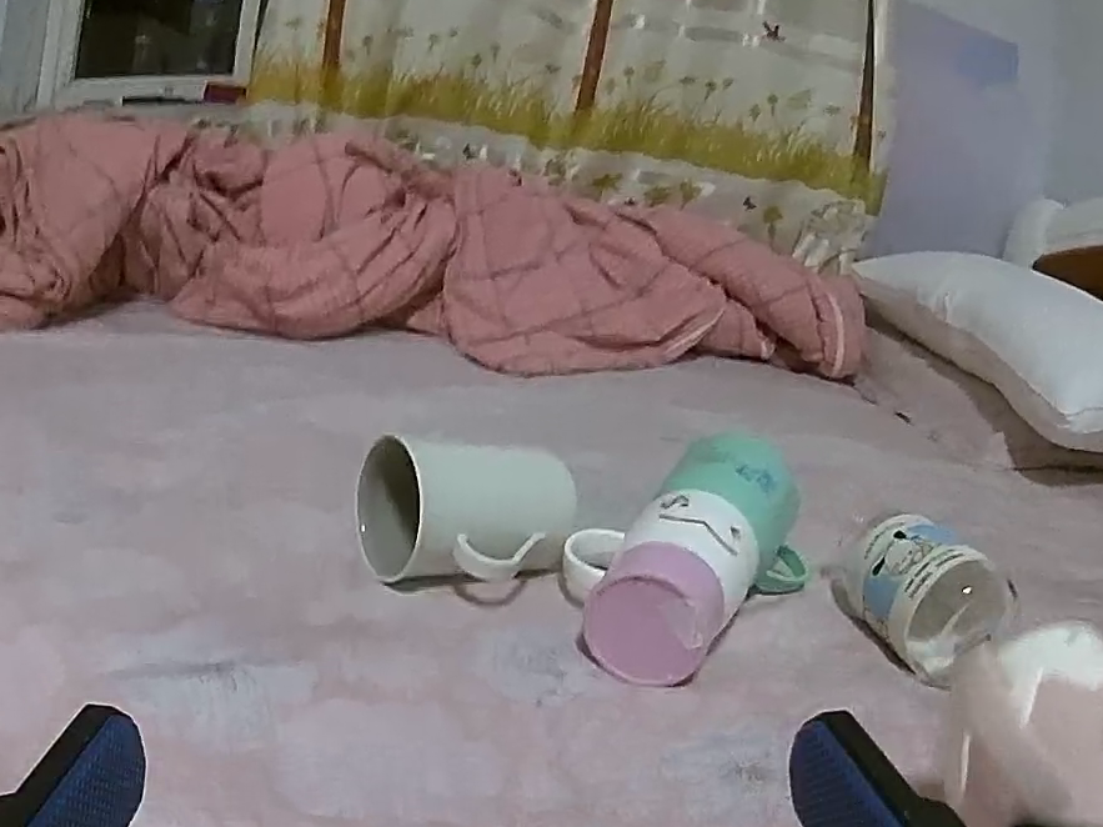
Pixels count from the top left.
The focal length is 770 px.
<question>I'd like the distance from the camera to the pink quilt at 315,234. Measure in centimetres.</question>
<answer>around 101.9 centimetres</answer>
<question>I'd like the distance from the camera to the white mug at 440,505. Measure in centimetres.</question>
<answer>around 40.4 centimetres</answer>
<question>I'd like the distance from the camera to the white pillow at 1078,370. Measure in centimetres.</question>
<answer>around 73.7 centimetres</answer>
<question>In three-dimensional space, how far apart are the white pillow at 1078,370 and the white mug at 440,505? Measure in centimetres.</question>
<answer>around 88.0 centimetres</answer>
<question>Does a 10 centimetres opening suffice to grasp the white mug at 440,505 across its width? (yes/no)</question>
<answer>yes</answer>
